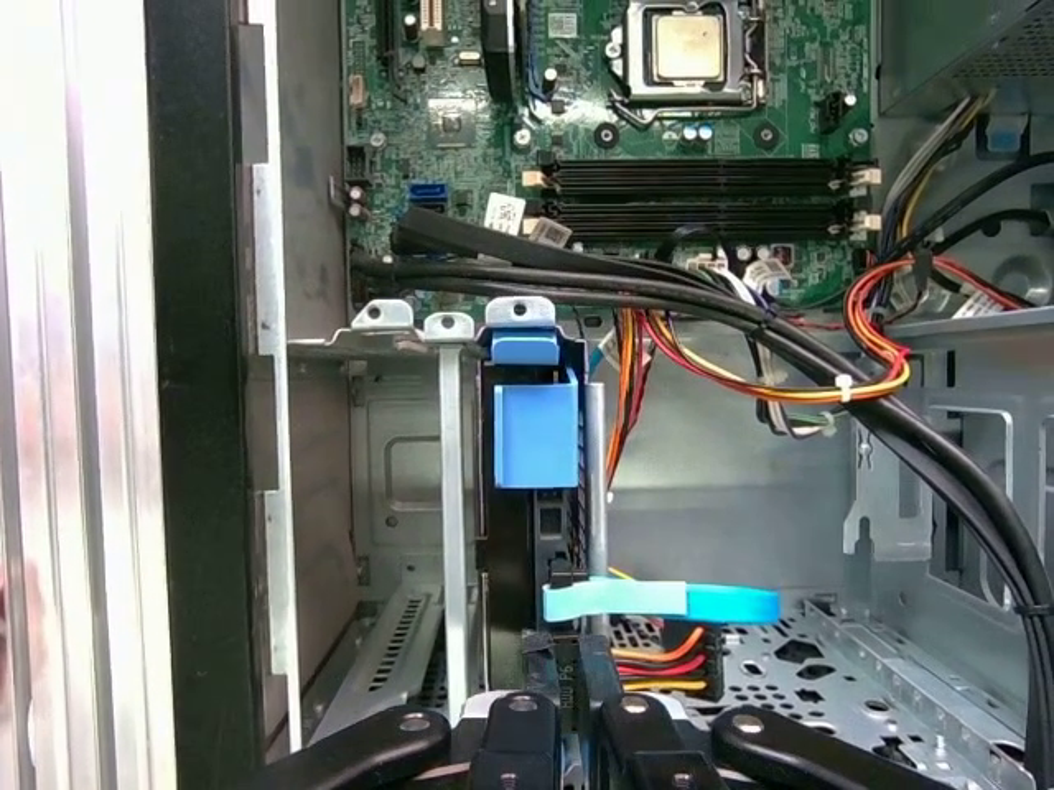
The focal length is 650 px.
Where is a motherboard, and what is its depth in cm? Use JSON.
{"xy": [623, 122], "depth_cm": 30.1}
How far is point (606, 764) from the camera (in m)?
0.104
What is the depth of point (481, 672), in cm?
17.3
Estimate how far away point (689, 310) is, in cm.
24.6
